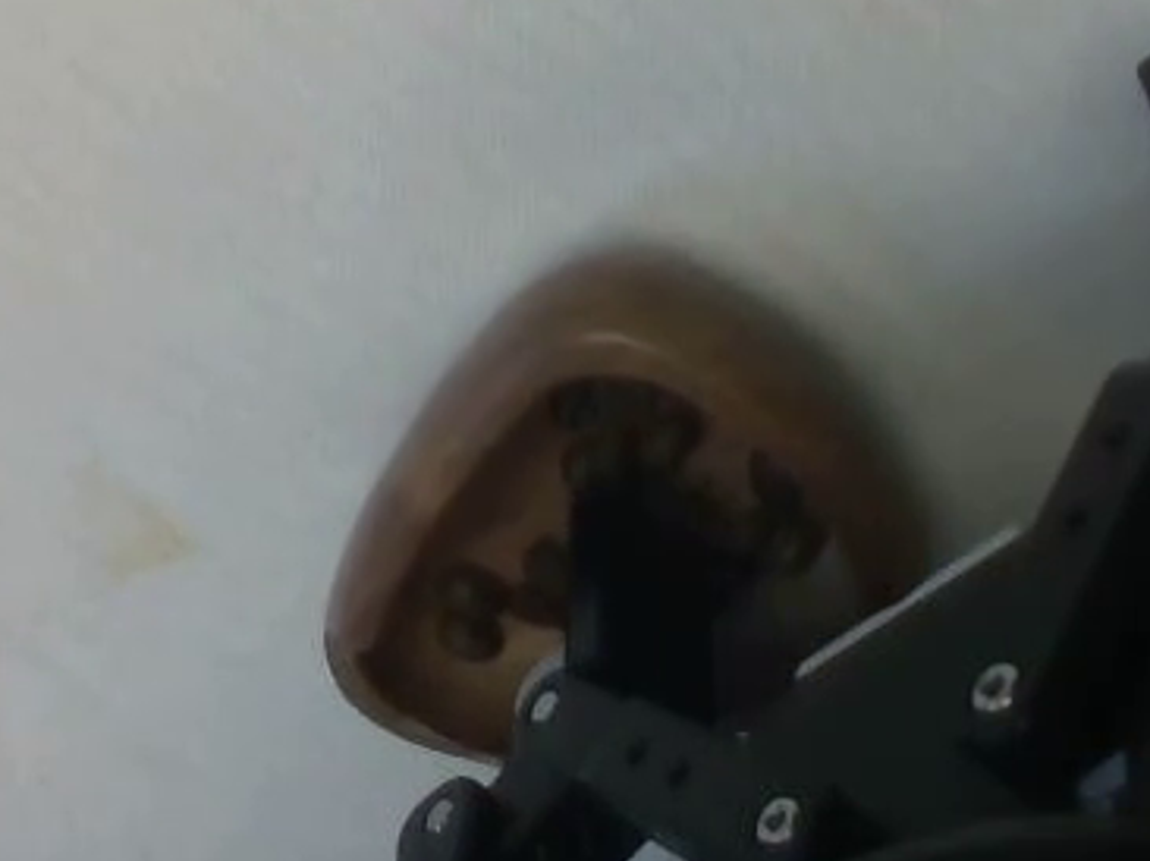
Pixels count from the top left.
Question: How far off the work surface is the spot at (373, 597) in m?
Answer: 0.022

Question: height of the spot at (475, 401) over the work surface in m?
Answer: 0.024

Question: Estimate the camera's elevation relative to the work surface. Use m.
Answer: 0.237

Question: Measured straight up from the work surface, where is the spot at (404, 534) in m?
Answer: 0.026

